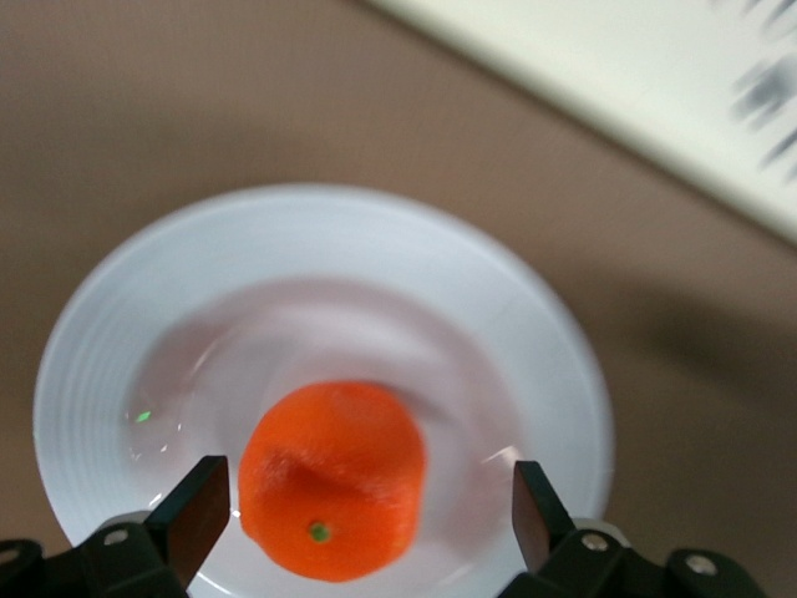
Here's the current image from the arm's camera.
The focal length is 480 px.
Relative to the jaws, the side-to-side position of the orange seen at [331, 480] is 13mm to the left.
